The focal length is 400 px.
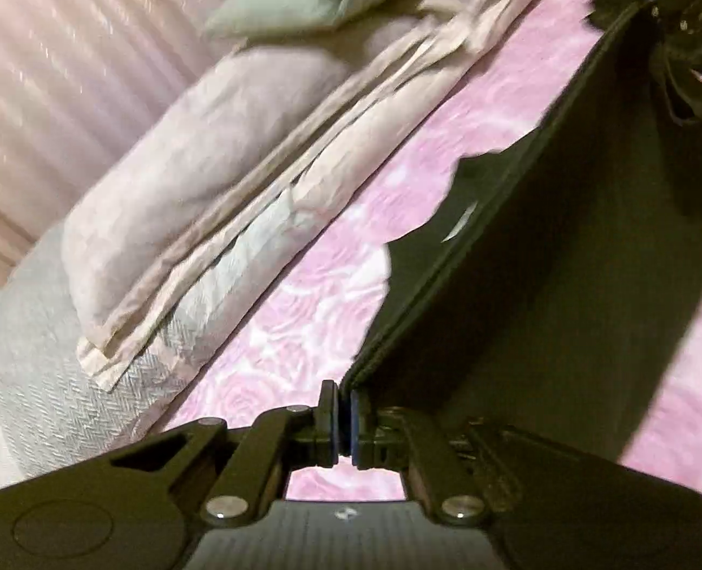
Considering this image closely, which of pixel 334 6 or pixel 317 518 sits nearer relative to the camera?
pixel 317 518

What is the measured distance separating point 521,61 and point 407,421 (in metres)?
0.743

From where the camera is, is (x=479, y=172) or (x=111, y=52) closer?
(x=479, y=172)

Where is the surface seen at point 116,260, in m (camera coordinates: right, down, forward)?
(-0.289, -0.033, 0.443)

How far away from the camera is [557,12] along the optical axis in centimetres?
67.3

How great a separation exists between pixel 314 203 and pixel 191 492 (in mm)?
492

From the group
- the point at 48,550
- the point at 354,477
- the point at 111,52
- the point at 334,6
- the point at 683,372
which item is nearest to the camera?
the point at 48,550

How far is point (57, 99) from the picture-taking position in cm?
124.2

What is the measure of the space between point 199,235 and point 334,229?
0.183 m

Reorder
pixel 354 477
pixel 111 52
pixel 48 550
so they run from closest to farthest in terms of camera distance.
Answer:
1. pixel 48 550
2. pixel 354 477
3. pixel 111 52

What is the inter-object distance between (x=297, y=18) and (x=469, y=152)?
1.091ft

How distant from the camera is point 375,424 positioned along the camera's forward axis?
0.105 metres

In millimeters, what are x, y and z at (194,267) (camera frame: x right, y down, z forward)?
(-193, -23, 478)

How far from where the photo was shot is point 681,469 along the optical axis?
19.3cm

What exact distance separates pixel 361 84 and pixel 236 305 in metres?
0.362

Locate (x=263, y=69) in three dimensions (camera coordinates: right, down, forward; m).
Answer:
(-0.138, -0.344, 0.571)

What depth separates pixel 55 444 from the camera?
15.71 inches

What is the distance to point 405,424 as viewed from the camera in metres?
0.098

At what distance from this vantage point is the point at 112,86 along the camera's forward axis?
1.434 metres

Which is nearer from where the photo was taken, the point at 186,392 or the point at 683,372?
the point at 683,372

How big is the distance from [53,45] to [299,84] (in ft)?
4.944

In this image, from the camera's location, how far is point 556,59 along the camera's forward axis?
586 mm

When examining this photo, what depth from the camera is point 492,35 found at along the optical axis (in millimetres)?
639
